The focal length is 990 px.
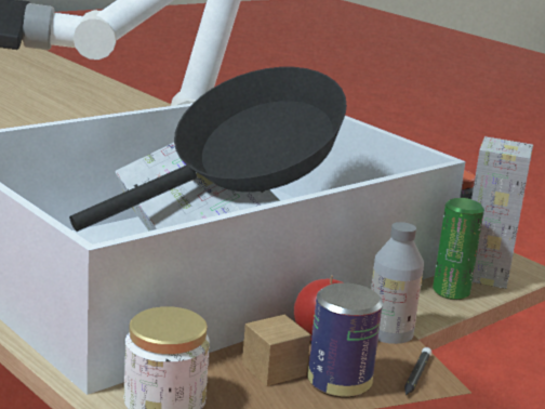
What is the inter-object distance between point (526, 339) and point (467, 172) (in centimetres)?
123.1

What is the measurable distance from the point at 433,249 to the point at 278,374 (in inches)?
15.16

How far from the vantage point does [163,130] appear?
4.971 ft

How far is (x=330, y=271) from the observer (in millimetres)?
1268

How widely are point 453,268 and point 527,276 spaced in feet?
0.570

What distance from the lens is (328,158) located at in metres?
1.586

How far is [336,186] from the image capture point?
1582 millimetres

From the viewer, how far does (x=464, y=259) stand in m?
1.329

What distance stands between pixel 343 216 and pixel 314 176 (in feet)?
1.233

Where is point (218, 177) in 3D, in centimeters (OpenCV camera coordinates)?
(-6.8, -3.4, 126.4)

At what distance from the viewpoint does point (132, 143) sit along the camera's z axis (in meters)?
1.485

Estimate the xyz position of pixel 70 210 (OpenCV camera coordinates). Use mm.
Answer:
(-293, 9, 1454)

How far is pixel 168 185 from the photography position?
128.1cm

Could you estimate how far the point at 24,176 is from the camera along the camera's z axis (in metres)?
1.386

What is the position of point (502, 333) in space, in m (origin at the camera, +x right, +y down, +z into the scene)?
(0.605, 0.340, 2.576)

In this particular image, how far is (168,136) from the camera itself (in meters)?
1.525
